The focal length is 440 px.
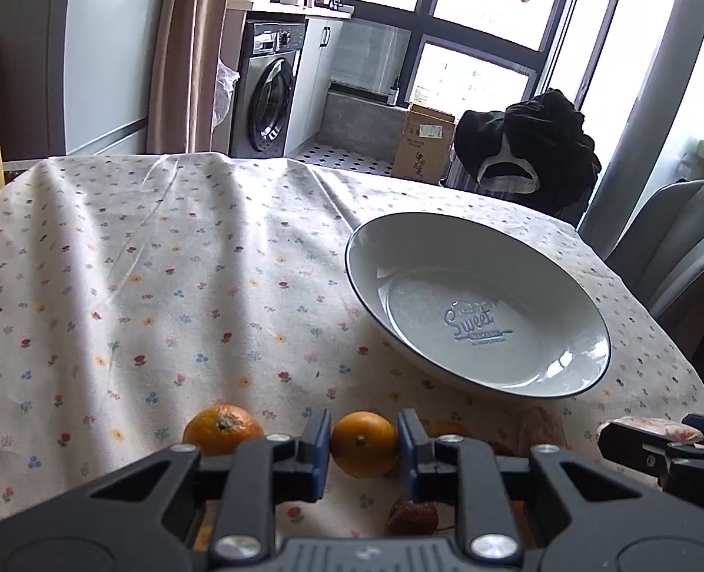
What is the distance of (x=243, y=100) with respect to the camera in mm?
1473

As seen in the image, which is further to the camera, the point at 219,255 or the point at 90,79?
the point at 90,79

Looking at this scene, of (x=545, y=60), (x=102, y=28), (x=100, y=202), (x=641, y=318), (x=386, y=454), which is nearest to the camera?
(x=386, y=454)

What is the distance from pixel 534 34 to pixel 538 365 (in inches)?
101.93

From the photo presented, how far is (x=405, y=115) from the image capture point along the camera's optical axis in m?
2.453

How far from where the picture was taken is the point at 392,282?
31.2 cm

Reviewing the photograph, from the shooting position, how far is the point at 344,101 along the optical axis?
2.531m

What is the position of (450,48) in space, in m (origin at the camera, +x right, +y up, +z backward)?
(0.578, 1.449, -2.326)

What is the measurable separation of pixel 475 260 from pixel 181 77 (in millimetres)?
980

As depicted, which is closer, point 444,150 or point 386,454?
point 386,454

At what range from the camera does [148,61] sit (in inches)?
35.45

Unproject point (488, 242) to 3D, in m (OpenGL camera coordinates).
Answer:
(0.115, 0.038, -0.358)

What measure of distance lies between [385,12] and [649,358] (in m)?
2.606

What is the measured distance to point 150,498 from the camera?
6.6 cm

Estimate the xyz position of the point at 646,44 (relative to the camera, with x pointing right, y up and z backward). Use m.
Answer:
(0.976, 0.839, -1.056)

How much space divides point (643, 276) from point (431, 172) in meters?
1.505

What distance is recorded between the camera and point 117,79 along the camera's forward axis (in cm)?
81.8

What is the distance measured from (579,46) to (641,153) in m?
1.140

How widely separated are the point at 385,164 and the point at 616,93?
148.2 cm

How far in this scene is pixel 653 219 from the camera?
100.2 cm

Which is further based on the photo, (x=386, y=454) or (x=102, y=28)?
(x=102, y=28)

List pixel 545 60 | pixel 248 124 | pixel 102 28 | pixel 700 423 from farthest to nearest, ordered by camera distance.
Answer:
pixel 545 60 → pixel 248 124 → pixel 102 28 → pixel 700 423

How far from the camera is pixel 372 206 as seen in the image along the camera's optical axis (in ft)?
1.419
